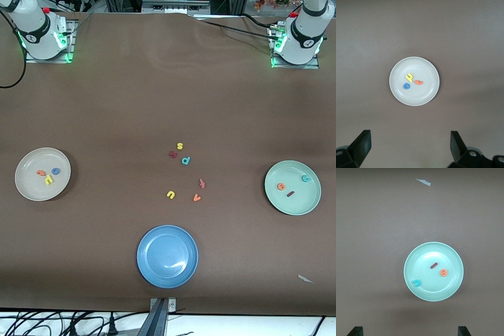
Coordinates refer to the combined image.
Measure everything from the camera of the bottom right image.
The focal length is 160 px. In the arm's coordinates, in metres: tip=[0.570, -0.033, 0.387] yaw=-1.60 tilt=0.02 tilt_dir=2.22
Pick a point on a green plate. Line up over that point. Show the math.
Green plate: pixel (451, 257)
Going straight down, the gripper lands at: (419, 276)
Gap right in the picture ≈ 0.106 m
Gap up in the picture ≈ 0.063 m
Picture right, in the arm's axes = (cos(yaw), sin(yaw)) = (cos(-1.60), sin(-1.60)) = (-0.029, -1.000)
Picture up, in the arm's axes = (-sin(yaw), cos(yaw)) = (1.000, -0.029)
Move = gap right · picture right + gap up · picture up = 0.106 · (-0.029, -1.000) + 0.063 · (1.000, -0.029) = (0.060, -0.108) m
New position = tip + move = (0.570, -0.033) + (0.060, -0.108) = (0.630, -0.141) m
Length of the move = √(0.060² + (-0.108)²) = 0.124 m
Lined up to begin with (within 0.02 m)? 0.124 ≥ 0.02, so no
